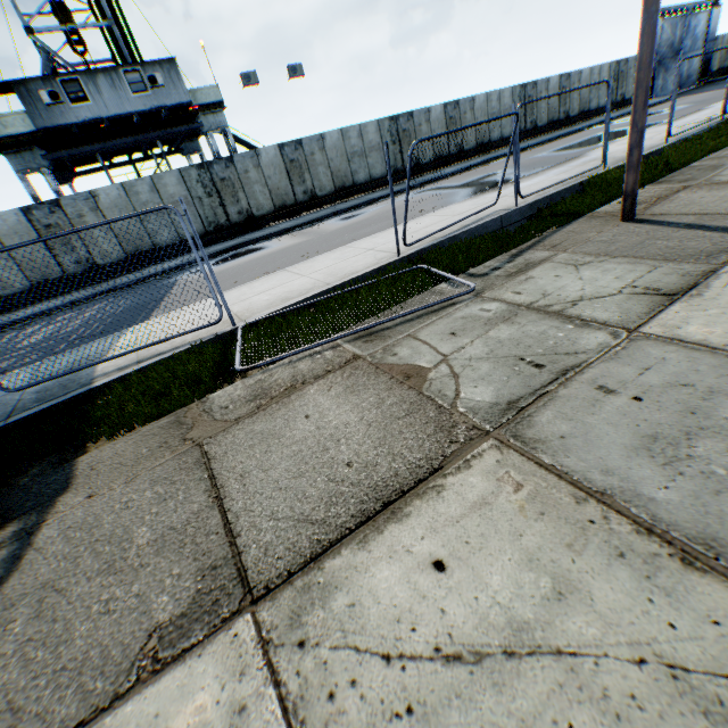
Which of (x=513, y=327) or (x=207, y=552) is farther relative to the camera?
(x=513, y=327)

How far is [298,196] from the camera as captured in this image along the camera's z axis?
19406 millimetres

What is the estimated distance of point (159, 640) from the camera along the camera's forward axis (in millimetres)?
2105

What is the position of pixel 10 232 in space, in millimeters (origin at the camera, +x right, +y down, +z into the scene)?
(-13857, -5155, 14281)

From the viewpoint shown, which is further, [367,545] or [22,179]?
[22,179]

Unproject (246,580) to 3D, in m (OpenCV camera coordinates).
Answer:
(-0.74, 1.37, 2.30)

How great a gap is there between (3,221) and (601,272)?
65.3ft

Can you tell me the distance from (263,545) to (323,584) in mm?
560

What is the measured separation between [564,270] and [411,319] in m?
2.34

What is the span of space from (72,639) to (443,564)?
232 cm

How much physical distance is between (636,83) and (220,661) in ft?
27.2

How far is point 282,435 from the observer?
11.5ft

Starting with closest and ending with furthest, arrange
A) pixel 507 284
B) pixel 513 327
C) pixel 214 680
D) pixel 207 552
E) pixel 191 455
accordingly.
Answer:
1. pixel 214 680
2. pixel 207 552
3. pixel 191 455
4. pixel 513 327
5. pixel 507 284

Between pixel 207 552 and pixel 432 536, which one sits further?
pixel 207 552

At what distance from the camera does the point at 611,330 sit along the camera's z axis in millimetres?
3664

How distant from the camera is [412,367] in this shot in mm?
3957

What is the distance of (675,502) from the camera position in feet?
6.81

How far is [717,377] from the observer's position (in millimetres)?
2803

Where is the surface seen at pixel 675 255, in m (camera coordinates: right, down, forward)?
(4.07, -1.42, 4.76)

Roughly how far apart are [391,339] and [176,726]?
377cm

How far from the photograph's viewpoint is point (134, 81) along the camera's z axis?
17.4 m

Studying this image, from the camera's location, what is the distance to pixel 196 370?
517 centimetres

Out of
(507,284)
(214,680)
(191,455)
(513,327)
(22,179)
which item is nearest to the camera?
(214,680)
